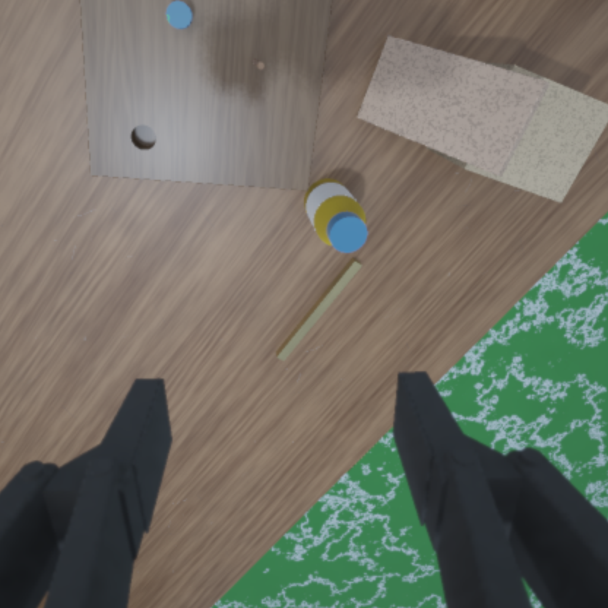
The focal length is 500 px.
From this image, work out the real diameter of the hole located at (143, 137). 2.0 cm
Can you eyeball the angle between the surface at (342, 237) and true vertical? 90 deg
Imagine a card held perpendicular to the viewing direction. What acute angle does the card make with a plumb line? 60 deg
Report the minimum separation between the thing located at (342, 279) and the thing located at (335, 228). 4.5 cm
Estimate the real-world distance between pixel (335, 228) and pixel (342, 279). 12.1 cm
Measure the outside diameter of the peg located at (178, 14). 1.8 cm
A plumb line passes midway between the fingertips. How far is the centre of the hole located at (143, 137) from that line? 8.2 cm
